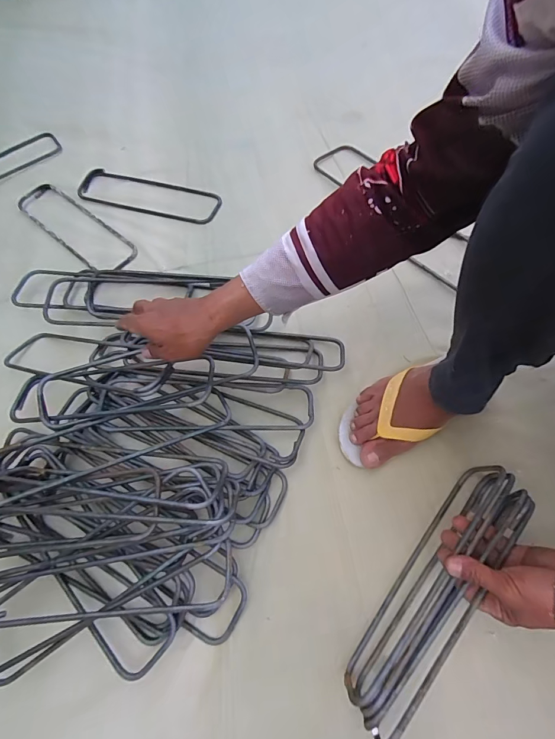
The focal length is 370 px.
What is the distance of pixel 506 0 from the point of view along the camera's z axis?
215 mm

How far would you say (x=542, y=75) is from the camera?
20.5cm

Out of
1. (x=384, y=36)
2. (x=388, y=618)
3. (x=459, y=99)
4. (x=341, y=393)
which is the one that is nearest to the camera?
(x=459, y=99)

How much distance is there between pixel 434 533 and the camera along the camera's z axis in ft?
1.580

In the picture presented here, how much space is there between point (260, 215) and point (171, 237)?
0.587 ft

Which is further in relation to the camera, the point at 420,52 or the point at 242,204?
the point at 420,52

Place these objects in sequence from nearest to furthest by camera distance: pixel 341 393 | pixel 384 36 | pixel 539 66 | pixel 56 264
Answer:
pixel 539 66, pixel 341 393, pixel 56 264, pixel 384 36

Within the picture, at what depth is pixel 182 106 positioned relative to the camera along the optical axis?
106.3 centimetres

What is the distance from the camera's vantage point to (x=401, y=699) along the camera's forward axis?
0.353m

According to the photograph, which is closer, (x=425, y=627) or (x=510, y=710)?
(x=425, y=627)

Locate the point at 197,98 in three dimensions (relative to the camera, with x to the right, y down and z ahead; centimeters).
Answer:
(-22.9, -78.0, 107.6)

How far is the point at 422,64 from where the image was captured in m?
1.274

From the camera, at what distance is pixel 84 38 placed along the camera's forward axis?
3.455 ft

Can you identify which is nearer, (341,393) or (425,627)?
(425,627)

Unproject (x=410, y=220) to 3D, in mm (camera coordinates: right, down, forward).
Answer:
(126, -140, 352)

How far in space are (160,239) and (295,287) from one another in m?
0.432

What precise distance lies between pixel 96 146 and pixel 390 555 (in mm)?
989

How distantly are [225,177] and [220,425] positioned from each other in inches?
21.60

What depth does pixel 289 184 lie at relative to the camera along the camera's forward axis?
0.783 m

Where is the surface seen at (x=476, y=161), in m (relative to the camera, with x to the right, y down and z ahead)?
(0.141, -0.147, 0.265)

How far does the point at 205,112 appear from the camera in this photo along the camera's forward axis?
1081mm

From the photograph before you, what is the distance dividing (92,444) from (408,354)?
49.1 centimetres

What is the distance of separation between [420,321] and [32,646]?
66.1 cm
